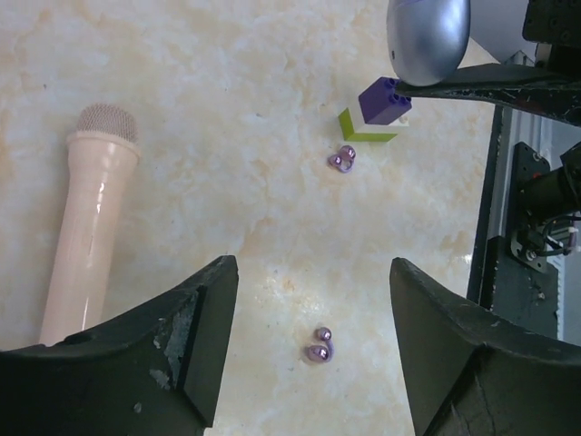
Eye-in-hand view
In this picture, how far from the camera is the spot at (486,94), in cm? Around 17.4 cm.
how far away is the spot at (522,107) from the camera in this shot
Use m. Around 0.171 m.
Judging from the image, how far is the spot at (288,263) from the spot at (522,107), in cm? It comes to 23.6 cm.
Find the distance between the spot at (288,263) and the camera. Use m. Estimated at 0.360 m.
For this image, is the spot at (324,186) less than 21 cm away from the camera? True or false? False
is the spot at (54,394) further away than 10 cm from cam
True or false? False
